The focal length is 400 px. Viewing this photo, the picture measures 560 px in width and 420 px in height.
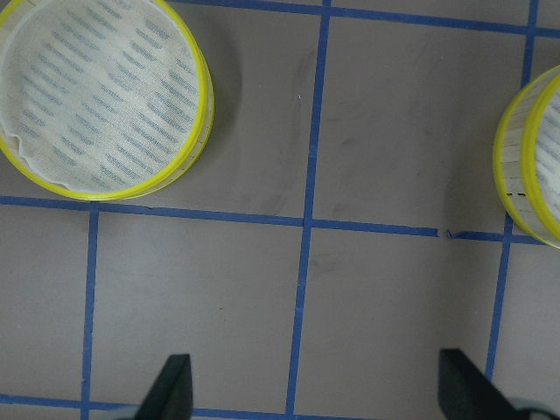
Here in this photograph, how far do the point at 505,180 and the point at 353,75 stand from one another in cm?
20.4

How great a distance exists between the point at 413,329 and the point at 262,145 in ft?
0.925

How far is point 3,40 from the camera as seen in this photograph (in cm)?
39.2

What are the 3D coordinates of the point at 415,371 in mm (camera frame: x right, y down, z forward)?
(157, 199, 489)

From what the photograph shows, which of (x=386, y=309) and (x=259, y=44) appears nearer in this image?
(x=259, y=44)

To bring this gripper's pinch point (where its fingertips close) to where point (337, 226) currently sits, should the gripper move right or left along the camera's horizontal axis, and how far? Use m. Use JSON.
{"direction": "right", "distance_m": 0.050}

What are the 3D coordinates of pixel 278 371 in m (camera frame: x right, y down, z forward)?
(-0.008, 0.197, 0.484)

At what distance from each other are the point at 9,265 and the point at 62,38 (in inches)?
10.31

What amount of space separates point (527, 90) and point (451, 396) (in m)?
0.418

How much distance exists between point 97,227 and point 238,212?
0.162m

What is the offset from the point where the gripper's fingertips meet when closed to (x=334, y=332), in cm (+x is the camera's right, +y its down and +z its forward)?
(4.8, 9.0, 32.2)

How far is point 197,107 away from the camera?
38.8 centimetres

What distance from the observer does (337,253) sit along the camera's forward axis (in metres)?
0.474

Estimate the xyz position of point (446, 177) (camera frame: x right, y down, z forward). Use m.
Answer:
(0.188, -0.035, 0.470)

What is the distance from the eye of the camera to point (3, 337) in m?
0.472

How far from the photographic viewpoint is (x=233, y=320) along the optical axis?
477mm

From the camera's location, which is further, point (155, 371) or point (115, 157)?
point (155, 371)

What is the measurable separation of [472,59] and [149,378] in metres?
0.529

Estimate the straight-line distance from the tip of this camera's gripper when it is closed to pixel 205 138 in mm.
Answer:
316

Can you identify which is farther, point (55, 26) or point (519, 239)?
point (519, 239)

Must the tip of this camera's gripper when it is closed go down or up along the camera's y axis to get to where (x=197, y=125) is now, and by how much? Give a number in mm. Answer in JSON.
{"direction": "up", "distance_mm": 139}

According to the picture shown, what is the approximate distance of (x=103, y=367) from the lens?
0.478 metres

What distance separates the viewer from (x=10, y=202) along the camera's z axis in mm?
456

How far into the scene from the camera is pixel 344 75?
1.498 ft

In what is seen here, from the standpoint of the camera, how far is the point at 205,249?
1.538 ft
